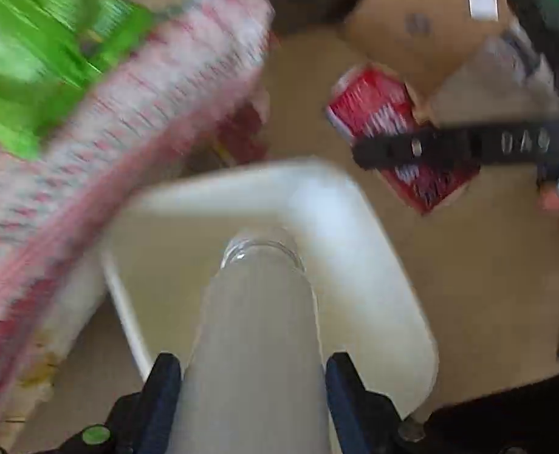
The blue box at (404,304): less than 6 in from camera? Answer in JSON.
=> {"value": null}
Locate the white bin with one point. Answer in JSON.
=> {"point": [366, 276]}
